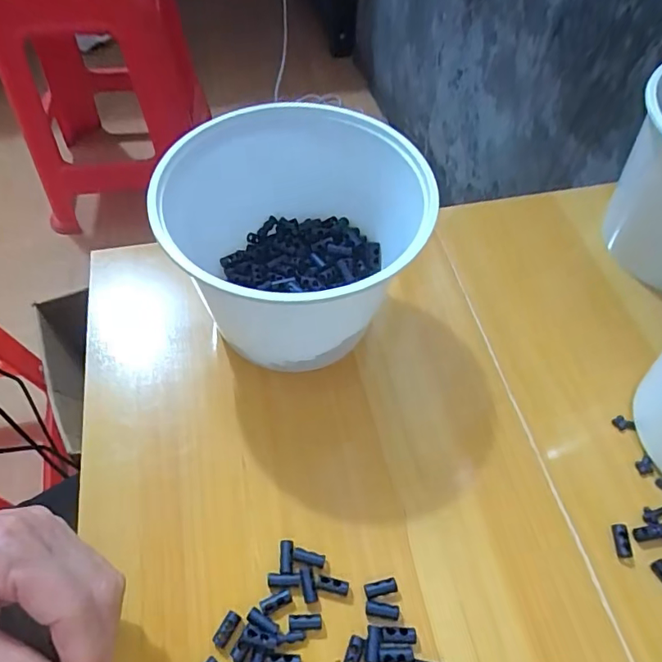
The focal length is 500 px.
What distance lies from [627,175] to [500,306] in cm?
20.8

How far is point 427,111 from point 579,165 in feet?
1.775

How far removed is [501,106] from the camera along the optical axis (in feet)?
3.125

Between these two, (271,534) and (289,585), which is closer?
(289,585)

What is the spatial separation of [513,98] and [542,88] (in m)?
0.093

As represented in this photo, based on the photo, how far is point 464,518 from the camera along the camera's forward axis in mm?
313

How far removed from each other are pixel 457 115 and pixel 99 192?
749 millimetres

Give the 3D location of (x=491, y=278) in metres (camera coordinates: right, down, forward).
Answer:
(0.176, -0.057, 0.580)

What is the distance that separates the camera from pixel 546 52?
79.4 centimetres

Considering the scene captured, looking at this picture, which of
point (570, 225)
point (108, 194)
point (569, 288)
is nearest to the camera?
point (570, 225)

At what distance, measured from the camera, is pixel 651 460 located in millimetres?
339

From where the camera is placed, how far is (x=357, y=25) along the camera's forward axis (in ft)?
4.614

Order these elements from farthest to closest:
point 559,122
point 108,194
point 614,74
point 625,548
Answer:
point 108,194, point 559,122, point 614,74, point 625,548

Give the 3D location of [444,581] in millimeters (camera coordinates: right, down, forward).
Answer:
(66, 147, 292)

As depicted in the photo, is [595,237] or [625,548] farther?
[595,237]

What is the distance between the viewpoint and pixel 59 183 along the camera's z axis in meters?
1.051

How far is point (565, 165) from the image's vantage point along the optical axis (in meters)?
0.768

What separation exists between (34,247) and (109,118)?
0.382 meters

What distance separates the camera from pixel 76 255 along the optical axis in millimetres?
1144

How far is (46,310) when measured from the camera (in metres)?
0.705

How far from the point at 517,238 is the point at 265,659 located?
1.468 ft

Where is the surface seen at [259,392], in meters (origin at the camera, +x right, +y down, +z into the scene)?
(-0.055, 0.047, 0.371)
